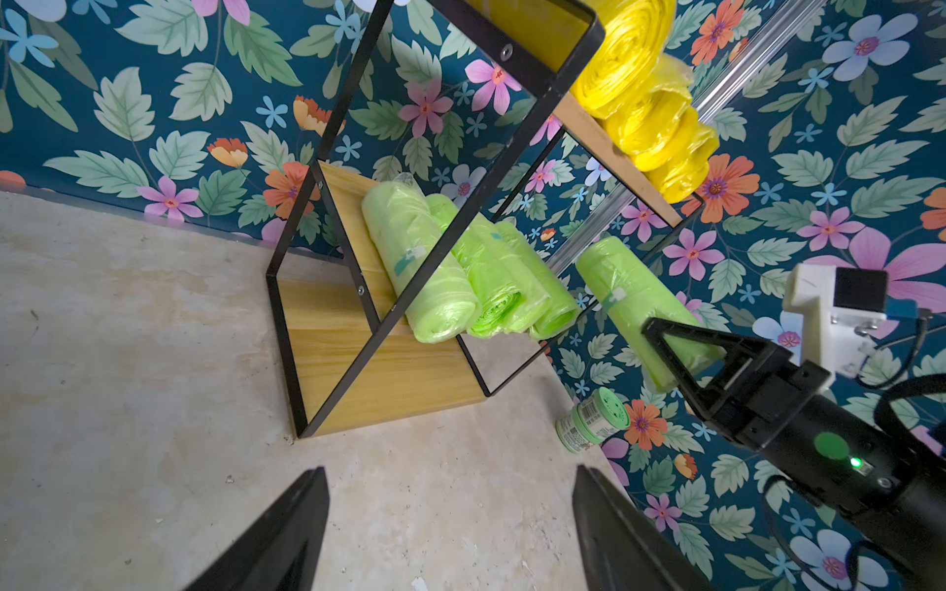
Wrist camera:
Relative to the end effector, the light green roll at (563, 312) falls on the right.
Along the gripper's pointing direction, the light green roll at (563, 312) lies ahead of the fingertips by 254 millimeters.
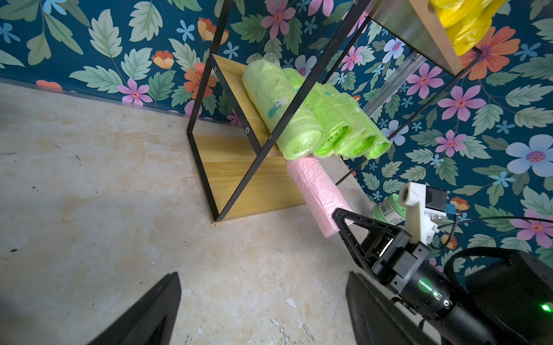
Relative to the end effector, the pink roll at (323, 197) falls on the right.
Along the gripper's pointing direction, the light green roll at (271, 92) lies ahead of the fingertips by 190 millimeters.
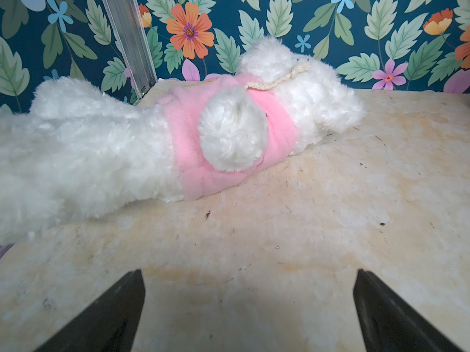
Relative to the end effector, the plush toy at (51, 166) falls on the left.
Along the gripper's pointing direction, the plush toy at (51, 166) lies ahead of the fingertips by 46 millimeters.
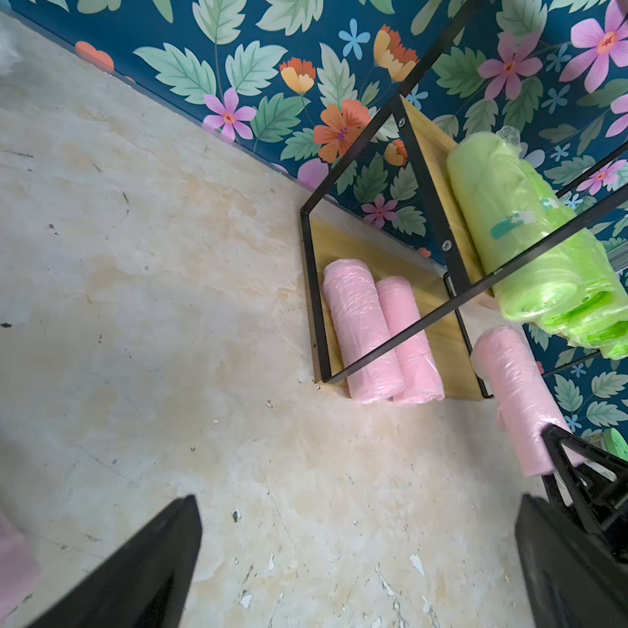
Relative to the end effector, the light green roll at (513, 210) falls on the right.
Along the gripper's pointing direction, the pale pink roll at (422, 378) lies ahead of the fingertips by 226 millimeters.
